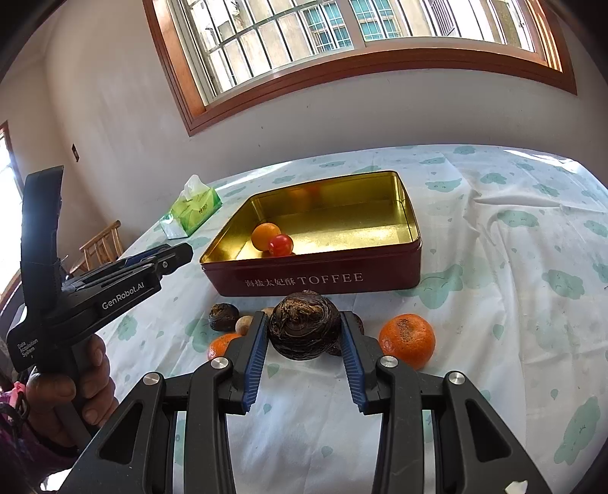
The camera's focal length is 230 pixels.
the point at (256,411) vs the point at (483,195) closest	The point at (256,411)
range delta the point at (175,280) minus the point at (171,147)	-23.5 inches
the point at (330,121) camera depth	25.3 inches
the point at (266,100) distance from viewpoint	25.8 inches
